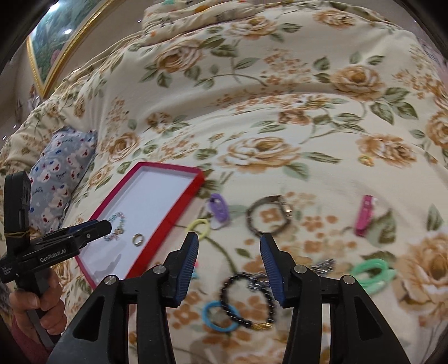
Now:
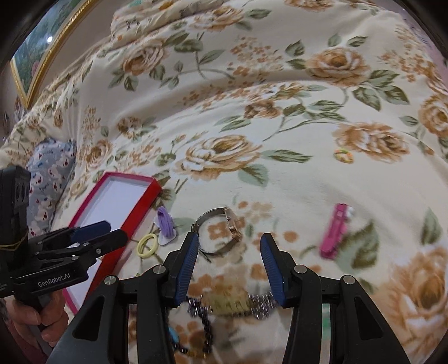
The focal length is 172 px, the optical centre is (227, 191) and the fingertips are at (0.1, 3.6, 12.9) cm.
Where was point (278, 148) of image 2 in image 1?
[313, 151]
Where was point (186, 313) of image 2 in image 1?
[246, 289]
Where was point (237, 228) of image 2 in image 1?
[288, 213]
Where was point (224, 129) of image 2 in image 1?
[262, 131]
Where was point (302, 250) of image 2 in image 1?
[341, 229]
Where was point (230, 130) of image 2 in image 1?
[268, 133]
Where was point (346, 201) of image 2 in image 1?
[371, 193]
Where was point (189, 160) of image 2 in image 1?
[233, 156]
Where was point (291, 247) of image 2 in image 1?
[333, 227]
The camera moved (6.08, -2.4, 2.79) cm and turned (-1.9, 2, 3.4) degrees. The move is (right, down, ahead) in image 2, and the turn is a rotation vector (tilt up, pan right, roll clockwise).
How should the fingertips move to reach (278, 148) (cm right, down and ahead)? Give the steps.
Match in image 1: (313, 151)
Lens distortion: too large to triangulate
Estimated depth ≈ 24.3 cm
Right of the camera ≈ 7.6 cm
Down from the camera ≈ -6.4 cm
From the fingertips = (right, down, depth) − fingertips = (7.6, -6.4, 24.3) − (0.1, 3.6, 12.9) = (7.5, -10.0, 11.4) cm
Between the fingers? no
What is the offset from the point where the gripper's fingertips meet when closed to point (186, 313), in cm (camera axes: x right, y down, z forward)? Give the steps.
Match in image 1: (246, 289)
Lens distortion: too large to triangulate
Estimated depth ≈ 13.5 cm
Right of the camera ≈ -4.0 cm
Down from the camera ≈ 12.0 cm
From the fingertips = (right, down, depth) − fingertips = (-4.0, 12.0, 13.5) − (0.1, 3.6, 12.9) = (-4.1, 8.4, 0.6) cm
Between the fingers? no
